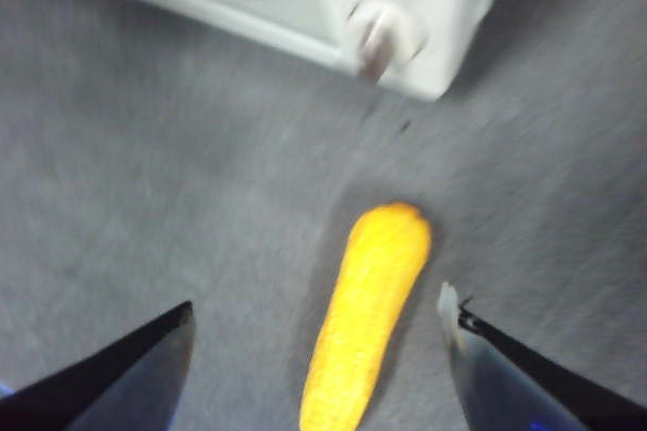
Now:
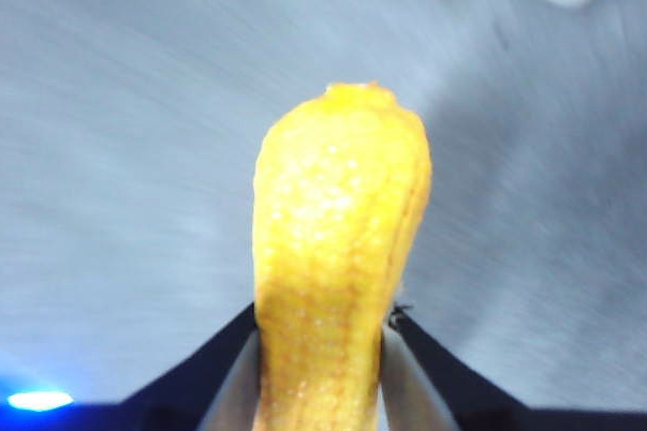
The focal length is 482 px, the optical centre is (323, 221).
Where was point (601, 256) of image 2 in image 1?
[487, 272]
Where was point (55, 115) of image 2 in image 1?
[80, 204]
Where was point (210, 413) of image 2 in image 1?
on the gripper
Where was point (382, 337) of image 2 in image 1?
moved
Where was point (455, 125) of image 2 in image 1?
[369, 186]
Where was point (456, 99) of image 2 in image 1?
[367, 167]
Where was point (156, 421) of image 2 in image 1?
on the gripper
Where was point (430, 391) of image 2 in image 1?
on the gripper
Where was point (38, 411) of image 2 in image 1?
on the gripper
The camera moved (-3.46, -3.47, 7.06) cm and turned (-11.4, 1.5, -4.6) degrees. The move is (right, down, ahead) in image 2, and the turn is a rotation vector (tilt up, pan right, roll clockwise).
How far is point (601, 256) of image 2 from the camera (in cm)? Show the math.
Match in image 1: (487, 272)
Lens distortion: small
Without the rotation = (487, 272) rotated by (11.4, -1.5, 4.6) degrees = (472, 188)
Disparity in x = 472 − 601 = -129 px
Pixels from centre = 472 − 323 = 149 px
Depth = (focal length × move right − pixels from centre × move ahead) ÷ disparity = (482 × (-3.46) − 149 × 7.06) ÷ (-129) = (-1667.72 − 1051.94) ÷ (-129) = -2719.66 ÷ (-129) = 21.1 cm
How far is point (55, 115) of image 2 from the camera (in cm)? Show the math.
Match in image 1: (80, 204)
Lens distortion: small
Without the rotation = (80, 204) rotated by (11.4, -1.5, 4.6) degrees = (62, 84)
Disparity in y = 84 − 115 = -31 px
Pixels from centre = 84 − 221 = -137 px
Depth = (focal length × move down − pixels from centre × move ahead) ÷ disparity = (482 × (-3.47) − (-137) × 7.06) ÷ (-31) = (-1672.54 − (-967.22)) ÷ (-31) = -705.32 ÷ (-31) = 22.8 cm
